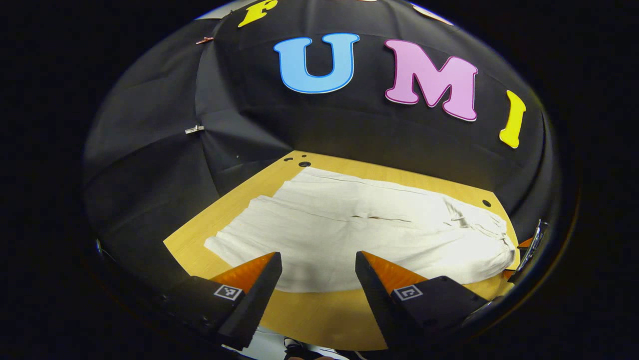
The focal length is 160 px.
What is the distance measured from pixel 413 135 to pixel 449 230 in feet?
1.261

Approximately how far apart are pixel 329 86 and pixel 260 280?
60.5cm

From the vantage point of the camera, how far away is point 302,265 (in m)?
0.276

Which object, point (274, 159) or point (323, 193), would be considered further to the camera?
point (274, 159)

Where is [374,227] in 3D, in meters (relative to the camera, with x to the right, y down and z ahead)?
(0.136, 0.123, 0.359)

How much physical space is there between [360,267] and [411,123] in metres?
0.539

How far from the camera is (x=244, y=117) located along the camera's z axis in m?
0.696

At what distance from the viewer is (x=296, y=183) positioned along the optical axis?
0.551 m

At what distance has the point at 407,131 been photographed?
485 mm

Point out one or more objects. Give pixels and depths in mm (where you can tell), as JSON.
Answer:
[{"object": "cuffs", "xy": [224, 239], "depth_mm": 322}, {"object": "gathered waist", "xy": [499, 239]}, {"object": "wooden table", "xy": [320, 314]}]

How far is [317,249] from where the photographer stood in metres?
0.312

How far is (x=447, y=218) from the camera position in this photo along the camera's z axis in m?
0.351

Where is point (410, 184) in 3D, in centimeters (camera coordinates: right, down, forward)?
(34.7, 0.5, 53.5)

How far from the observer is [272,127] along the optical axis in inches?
27.96

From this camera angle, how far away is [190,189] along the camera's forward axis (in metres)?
0.666

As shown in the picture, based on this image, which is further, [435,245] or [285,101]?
[285,101]

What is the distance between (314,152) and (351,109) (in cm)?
31.1

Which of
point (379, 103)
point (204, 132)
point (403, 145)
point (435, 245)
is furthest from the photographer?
point (204, 132)
